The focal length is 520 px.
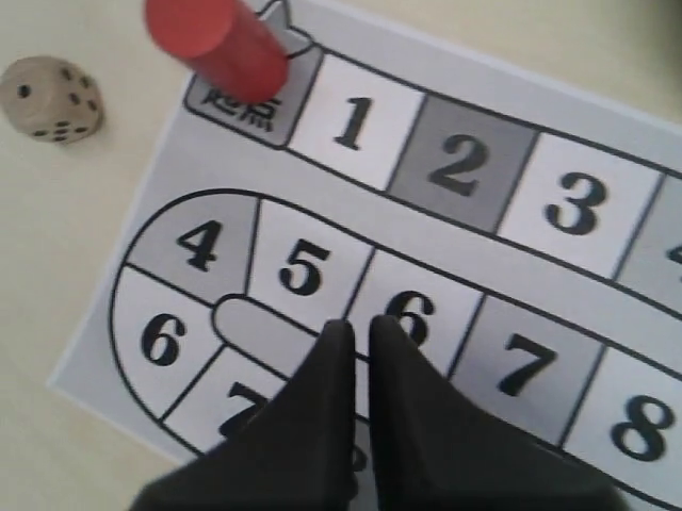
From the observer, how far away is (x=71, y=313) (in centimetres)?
24.2

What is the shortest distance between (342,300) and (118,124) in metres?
0.130

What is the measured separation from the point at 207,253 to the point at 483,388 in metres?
0.128

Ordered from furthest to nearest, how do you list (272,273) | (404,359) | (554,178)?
1. (272,273)
2. (554,178)
3. (404,359)

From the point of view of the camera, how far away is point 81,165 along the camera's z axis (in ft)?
0.800

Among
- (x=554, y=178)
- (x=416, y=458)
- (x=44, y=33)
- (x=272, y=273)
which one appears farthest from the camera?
(x=44, y=33)

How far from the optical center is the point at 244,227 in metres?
0.229

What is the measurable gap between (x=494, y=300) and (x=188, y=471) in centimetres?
16.7

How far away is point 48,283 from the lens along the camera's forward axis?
24.4 cm

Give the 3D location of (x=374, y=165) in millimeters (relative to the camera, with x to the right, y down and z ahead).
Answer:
(15, -29, 220)

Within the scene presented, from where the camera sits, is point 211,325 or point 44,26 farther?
point 44,26

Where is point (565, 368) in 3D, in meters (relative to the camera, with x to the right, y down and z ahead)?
(0.086, 0.051, 0.202)

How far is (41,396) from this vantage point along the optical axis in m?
0.243

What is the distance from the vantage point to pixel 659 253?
0.647 feet

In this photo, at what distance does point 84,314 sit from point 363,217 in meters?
0.135

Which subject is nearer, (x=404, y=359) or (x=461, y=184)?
(x=404, y=359)

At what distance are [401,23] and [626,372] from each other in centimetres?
16.2

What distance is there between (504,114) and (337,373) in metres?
0.155

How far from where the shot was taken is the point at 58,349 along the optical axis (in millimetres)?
242

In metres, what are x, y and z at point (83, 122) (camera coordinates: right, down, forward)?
(-0.112, -0.049, 0.232)

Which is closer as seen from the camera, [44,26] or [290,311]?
[290,311]

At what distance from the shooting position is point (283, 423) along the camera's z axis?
74mm

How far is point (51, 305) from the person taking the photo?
0.243m
